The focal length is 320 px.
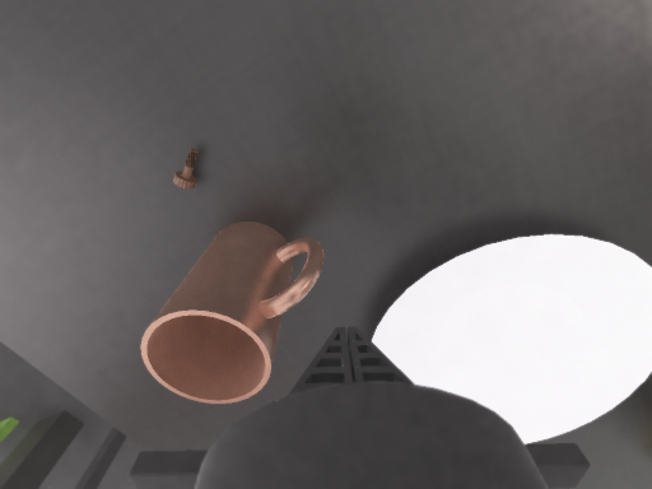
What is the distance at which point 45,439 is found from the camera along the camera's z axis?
1.504 m

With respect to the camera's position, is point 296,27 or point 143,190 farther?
point 143,190

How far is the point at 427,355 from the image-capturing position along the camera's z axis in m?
0.303

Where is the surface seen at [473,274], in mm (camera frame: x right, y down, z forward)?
(114, 23, 250)

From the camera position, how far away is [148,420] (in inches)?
14.40

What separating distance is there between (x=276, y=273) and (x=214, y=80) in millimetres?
128

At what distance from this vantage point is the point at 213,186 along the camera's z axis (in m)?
0.236

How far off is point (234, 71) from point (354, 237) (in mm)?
138

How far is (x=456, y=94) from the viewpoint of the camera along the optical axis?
20.4cm

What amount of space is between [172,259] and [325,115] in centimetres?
16.7

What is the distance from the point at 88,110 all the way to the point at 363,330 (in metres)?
0.266

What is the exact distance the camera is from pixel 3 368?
4.908 feet

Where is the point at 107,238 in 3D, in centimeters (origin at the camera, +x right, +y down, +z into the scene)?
(-17.4, -0.5, 25.9)

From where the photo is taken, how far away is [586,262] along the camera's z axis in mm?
240

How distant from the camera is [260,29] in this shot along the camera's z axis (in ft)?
0.626

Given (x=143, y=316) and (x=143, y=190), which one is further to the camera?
(x=143, y=316)

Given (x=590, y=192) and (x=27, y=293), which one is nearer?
(x=590, y=192)
